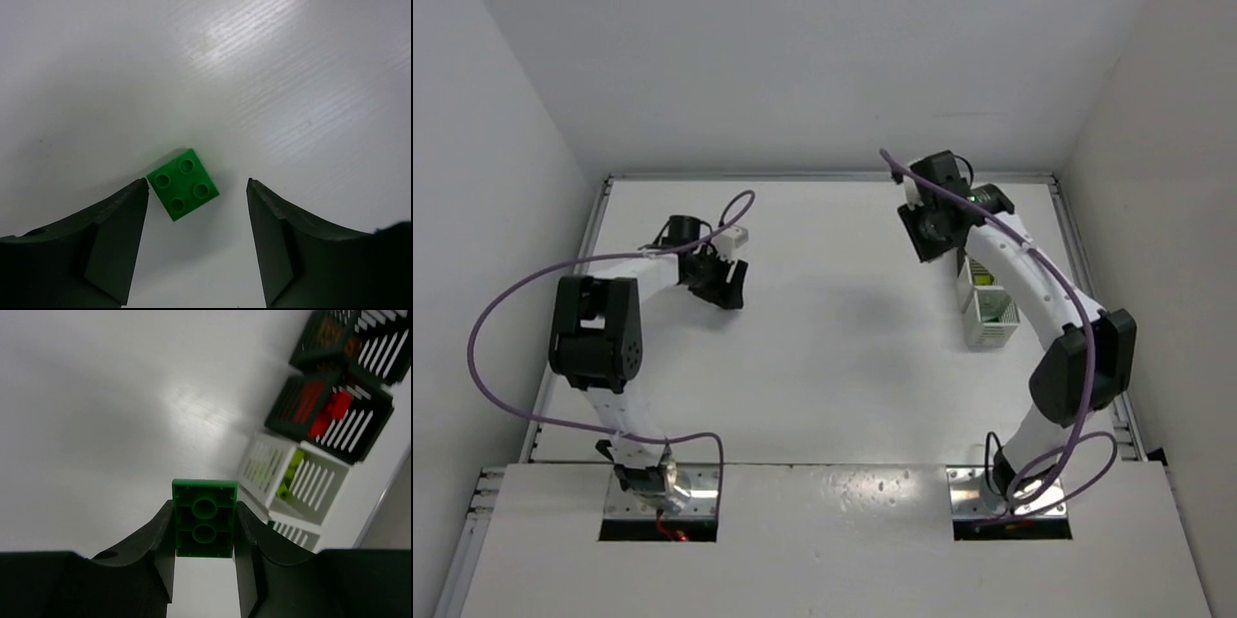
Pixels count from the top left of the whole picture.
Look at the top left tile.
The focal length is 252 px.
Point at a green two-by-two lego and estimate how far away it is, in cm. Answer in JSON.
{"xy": [183, 183], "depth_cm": 14.6}
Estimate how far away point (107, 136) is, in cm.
15.1
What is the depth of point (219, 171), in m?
0.169
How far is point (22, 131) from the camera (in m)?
0.142
